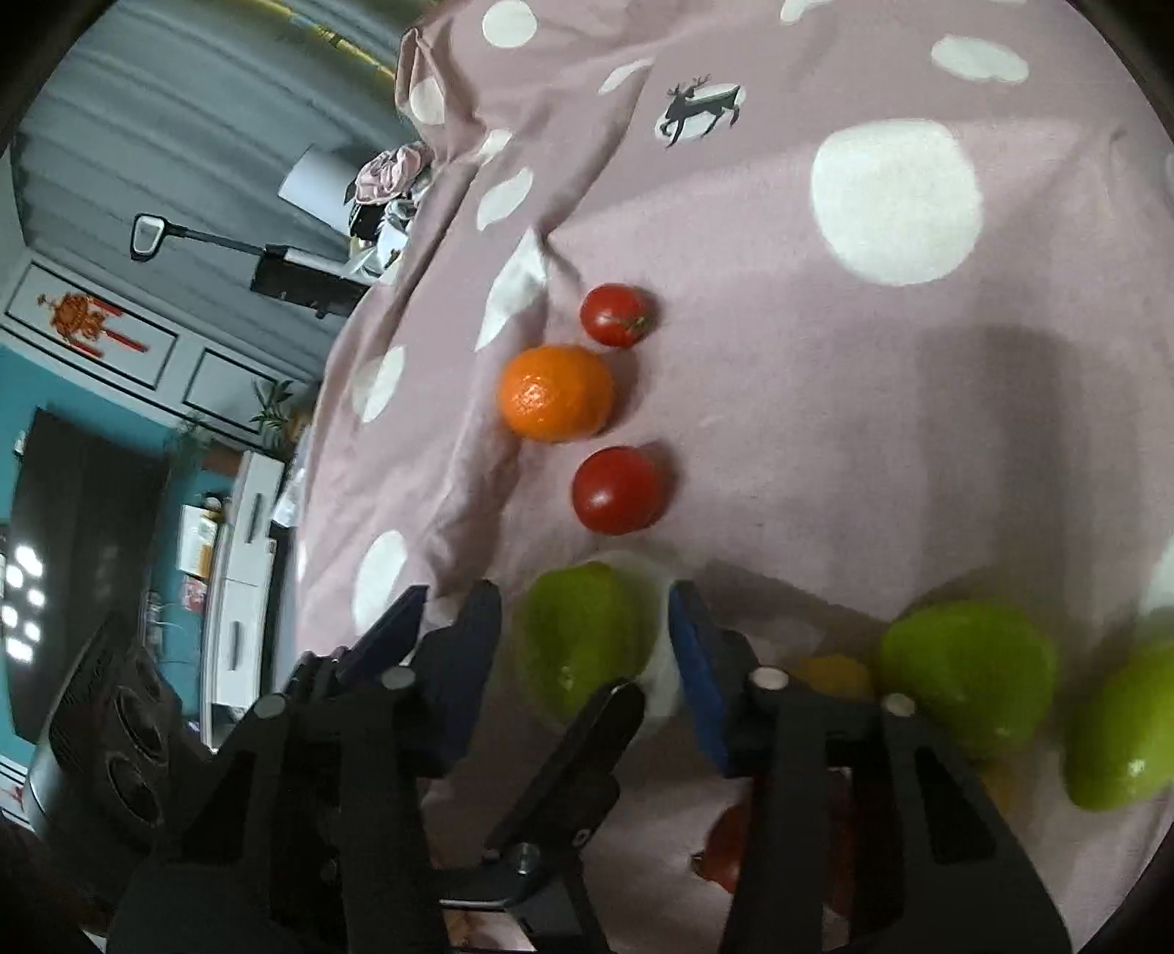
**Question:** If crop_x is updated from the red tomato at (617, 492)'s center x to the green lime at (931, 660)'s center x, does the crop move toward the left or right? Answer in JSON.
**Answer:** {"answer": "right"}

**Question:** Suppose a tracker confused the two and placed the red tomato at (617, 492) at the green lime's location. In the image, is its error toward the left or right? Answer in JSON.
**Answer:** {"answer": "right"}

